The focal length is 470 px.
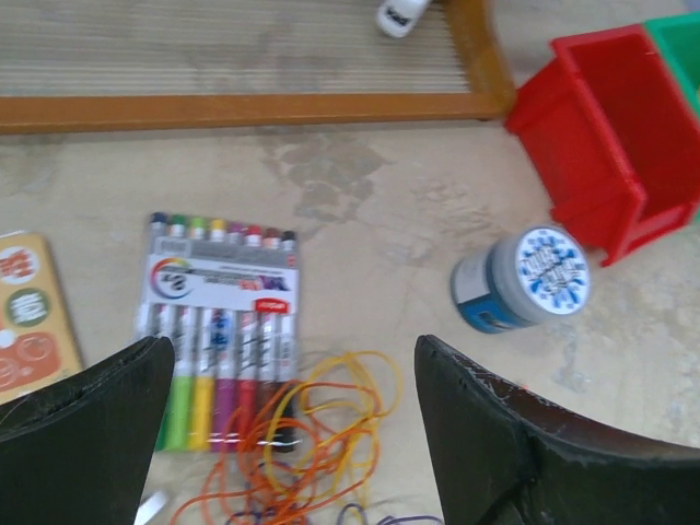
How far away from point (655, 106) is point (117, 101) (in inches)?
17.32

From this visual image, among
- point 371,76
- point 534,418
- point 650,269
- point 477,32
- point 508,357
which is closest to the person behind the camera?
point 534,418

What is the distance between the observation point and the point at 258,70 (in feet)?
1.163

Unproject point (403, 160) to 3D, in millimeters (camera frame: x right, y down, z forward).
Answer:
(42, -82, 383)

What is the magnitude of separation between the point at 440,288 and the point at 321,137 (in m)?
0.146

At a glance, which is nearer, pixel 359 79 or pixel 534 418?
pixel 534 418

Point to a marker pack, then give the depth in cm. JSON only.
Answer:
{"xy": [223, 361], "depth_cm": 27.4}

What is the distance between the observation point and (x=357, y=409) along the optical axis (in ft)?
1.016

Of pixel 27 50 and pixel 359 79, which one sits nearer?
pixel 27 50

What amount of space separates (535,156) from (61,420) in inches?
16.95

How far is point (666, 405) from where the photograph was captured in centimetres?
41.6

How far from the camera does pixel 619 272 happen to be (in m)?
0.441

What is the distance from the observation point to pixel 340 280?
332 millimetres

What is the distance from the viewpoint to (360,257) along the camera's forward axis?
1.125 feet

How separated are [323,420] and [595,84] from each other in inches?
15.89

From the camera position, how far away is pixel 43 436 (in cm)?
7.3

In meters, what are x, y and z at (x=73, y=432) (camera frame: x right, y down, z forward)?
(-0.051, 0.032, 0.083)

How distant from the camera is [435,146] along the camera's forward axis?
0.401 m
